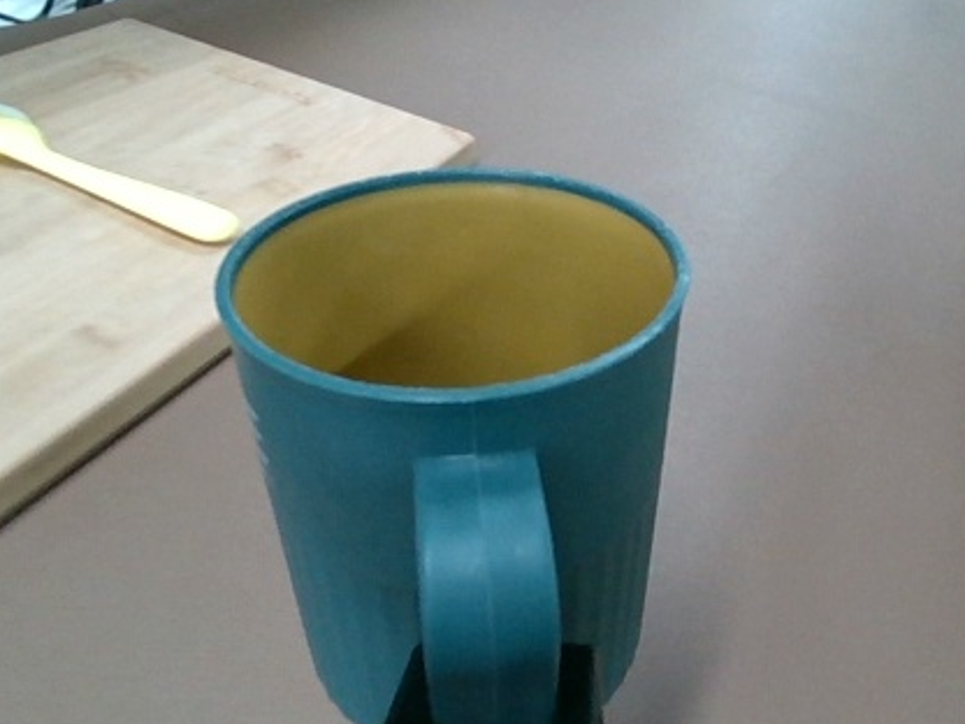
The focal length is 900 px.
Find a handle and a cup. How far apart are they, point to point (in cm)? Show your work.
Handle: at (488, 567), depth ≈ 11.7 cm
Cup: at (451, 335), depth ≈ 19.6 cm
Difference across the image ≈ 3.5 cm
Depth difference = 19.6 - 11.7 = 7.9 cm
Straight-line distance = √(difference across the image² + depth difference²) = √(3.5² + 7.9²) = 8.6 cm
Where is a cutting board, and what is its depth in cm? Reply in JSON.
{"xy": [3, 319], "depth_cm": 31.3}
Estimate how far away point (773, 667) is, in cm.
27.1
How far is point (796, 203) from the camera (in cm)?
52.0
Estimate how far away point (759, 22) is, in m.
0.781
